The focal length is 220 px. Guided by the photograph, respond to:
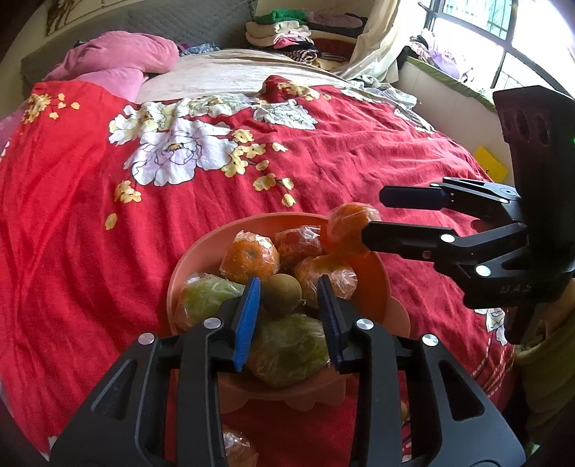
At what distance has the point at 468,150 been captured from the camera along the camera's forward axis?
109.5 centimetres

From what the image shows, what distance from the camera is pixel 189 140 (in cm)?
25.7

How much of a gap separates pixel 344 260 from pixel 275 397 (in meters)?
0.101

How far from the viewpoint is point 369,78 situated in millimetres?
1300

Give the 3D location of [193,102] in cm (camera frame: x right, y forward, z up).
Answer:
(-18.5, 35.4, 25.0)

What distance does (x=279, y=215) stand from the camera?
0.586ft

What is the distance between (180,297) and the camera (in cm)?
12.1

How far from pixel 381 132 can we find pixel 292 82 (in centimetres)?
22.2

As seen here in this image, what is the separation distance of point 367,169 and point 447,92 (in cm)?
165.5

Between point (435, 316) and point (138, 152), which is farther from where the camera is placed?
point (138, 152)

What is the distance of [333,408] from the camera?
10.7cm

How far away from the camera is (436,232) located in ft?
0.316

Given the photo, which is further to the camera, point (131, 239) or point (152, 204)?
point (152, 204)

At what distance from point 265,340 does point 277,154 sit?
194mm

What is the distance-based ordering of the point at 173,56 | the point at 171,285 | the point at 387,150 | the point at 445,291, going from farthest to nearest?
the point at 173,56
the point at 387,150
the point at 445,291
the point at 171,285

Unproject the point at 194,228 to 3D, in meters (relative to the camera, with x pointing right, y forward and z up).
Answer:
(-0.078, 0.176, 0.001)

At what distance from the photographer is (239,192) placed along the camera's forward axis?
206 mm

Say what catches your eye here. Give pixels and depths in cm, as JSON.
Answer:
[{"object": "small brown round fruit", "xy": [282, 294], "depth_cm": 12.7}, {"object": "salmon footed bowl", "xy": [201, 251], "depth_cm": 15.2}, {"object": "wrapped orange", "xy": [350, 226], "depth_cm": 13.3}]
